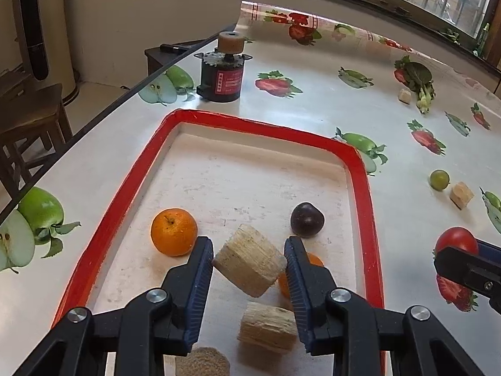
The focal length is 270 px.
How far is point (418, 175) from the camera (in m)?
0.304
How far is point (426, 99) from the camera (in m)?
0.444
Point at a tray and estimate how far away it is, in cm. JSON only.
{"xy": [366, 202], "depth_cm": 22.7}
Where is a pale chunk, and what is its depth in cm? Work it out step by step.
Pixel: (250, 264)
Opposite edges: (227, 240), (274, 283)
Apparent size = √((274 − 227)² + (283 − 240)²) = 64 px
Physical size ≈ 2.6 cm
Depth = focal length × physical size / apparent size = 270 × 2.6 / 64 = 11.0 cm
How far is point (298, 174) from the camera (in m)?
0.272
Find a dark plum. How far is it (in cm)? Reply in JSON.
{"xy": [306, 218], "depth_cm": 20.9}
